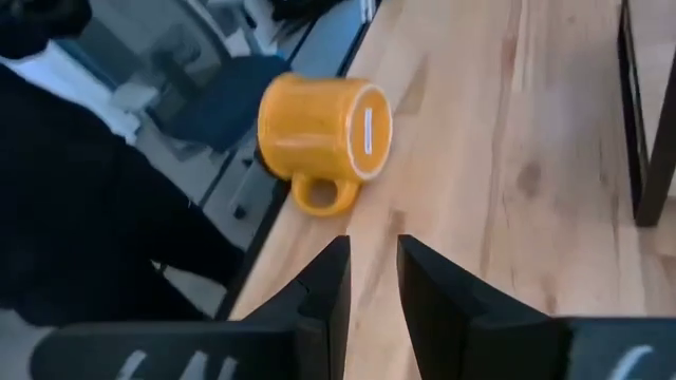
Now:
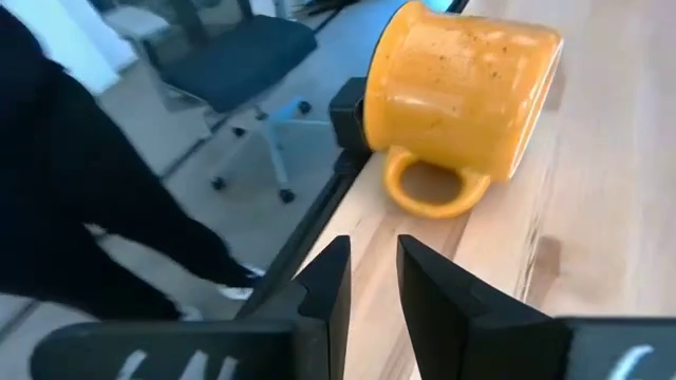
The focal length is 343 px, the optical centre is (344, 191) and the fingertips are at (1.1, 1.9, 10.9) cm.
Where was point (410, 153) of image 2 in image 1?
[304, 176]
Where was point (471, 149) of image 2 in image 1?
[331, 167]
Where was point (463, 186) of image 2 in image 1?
[338, 191]
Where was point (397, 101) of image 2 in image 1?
[280, 145]
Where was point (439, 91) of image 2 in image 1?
[300, 134]
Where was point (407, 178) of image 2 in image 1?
[312, 192]
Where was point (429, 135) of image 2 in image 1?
[308, 163]
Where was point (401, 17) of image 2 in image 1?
[273, 90]
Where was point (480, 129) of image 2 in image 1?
[328, 155]
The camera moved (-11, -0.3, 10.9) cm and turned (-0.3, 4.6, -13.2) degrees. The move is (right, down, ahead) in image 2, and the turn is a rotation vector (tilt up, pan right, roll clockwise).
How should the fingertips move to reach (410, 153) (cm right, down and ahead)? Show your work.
Match in image 1: (304, 176)
Lens distortion: small
Without the rotation = (304, 176) rotated by (0.3, -4.6, 13.2) degrees = (281, 162)
Disparity in x = 281 - 410 = -129 px
Pixels from centre = 281 - 344 = -63 px
Depth = (focal length × move right - pixels from centre × move ahead) / disparity = (343 × (-11) - (-63) × 10.9) / (-129) = (-3773 - (-686.7)) / (-129) = -3086.3 / (-129) = 23.9 cm
Right of the camera = (x - centre x) × depth / focal length = (410 - 344) × 23.9 / 343 = 4.6 cm
Down from the camera = (y - centre y) × depth / focal length = (153 - 191) × 23.9 / 343 = -2.6 cm
Offset = (right, down, depth) - fingertips = (4.6, -2.6, 23.9) - (1.1, 1.9, 10.9) = (3.5, -4.5, 13.0) cm
Would closing now pinch that exact spot? no
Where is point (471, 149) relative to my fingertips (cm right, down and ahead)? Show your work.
Match in image 1: (331, 167)
Lens distortion: small
Without the rotation = (331, 167) rotated by (0.3, -4.6, 13.2) degrees = (310, 160)
Disparity in x = 310 - 471 = -161 px
Pixels from centre = 310 - 344 = -34 px
Depth = (focal length × move right - pixels from centre × move ahead) / disparity = (343 × (-11) - (-34) × 10.9) / (-161) = (-3773 - (-370.6)) / (-161) = -3402.4 / (-161) = 21.1 cm
Right of the camera = (x - centre x) × depth / focal length = (471 - 344) × 21.1 / 343 = 7.8 cm
Down from the camera = (y - centre y) × depth / focal length = (149 - 191) × 21.1 / 343 = -2.6 cm
Offset = (right, down, depth) - fingertips = (7.8, -2.6, 21.1) - (1.1, 1.9, 10.9) = (6.7, -4.5, 10.2) cm
Would closing now pinch that exact spot? no
